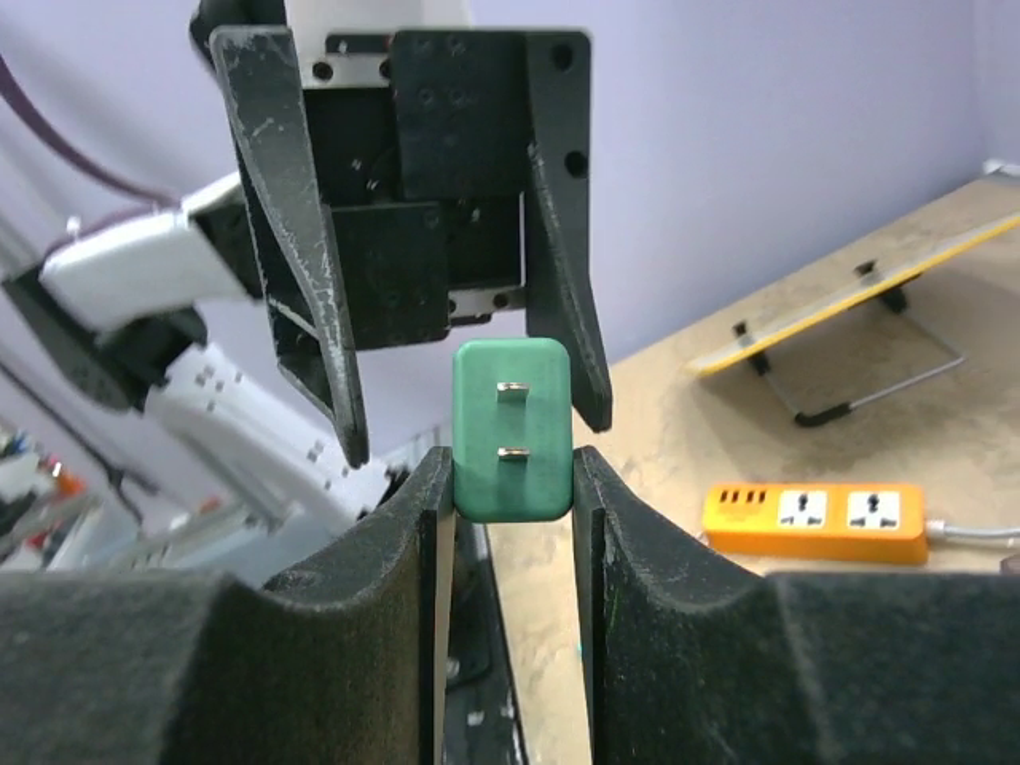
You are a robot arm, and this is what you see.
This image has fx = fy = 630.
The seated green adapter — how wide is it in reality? My estimate is 2.6 cm.
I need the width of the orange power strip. Approximately 5.7 cm.
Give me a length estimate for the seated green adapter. Somewhere around 4.0 cm.
